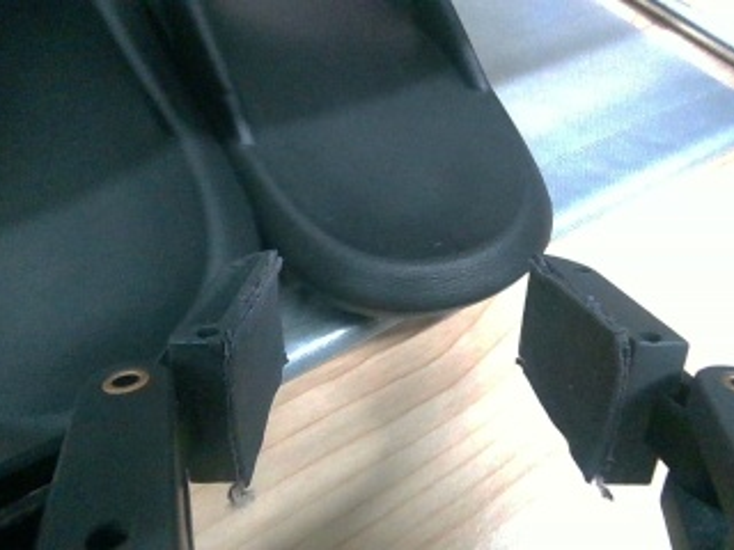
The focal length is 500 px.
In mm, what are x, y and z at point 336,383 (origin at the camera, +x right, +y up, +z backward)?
(-9, -31, -140)

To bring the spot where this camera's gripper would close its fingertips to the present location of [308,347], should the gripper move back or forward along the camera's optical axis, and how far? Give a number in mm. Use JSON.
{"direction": "forward", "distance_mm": 23}

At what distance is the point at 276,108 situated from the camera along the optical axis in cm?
15.3

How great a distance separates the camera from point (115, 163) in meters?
0.139

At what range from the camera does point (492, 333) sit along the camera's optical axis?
0.151 m

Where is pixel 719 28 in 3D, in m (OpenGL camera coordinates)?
(0.172, 0.121, -0.245)

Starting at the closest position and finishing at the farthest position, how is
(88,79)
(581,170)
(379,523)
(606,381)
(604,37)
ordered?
(606,381)
(379,523)
(88,79)
(581,170)
(604,37)

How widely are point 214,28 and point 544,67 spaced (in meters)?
0.142

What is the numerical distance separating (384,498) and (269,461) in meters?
0.031

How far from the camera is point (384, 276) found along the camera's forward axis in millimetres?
126

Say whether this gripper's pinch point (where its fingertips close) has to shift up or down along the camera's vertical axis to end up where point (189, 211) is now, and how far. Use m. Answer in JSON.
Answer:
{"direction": "up", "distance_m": 0.024}

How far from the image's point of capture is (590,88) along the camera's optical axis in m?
0.214

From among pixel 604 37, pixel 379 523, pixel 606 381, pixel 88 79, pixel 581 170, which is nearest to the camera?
pixel 606 381

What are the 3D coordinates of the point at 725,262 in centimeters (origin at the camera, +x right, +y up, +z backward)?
(12.2, 0.4, -17.0)

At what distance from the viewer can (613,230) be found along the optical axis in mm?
176

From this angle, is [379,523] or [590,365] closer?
[590,365]

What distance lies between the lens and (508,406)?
0.139m

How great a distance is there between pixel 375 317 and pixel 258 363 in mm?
51

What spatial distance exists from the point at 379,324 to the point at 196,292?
0.057m

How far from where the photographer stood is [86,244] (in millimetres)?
126

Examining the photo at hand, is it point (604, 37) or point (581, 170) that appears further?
point (604, 37)

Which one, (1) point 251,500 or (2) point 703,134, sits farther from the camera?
(2) point 703,134

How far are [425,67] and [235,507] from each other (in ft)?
0.482

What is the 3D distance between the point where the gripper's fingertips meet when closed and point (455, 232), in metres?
0.034

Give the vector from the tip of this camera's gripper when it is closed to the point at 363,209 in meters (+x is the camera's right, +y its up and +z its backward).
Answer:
(-0.009, 0.026, -0.025)

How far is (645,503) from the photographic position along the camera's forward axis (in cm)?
12.3

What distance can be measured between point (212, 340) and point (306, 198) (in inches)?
3.02
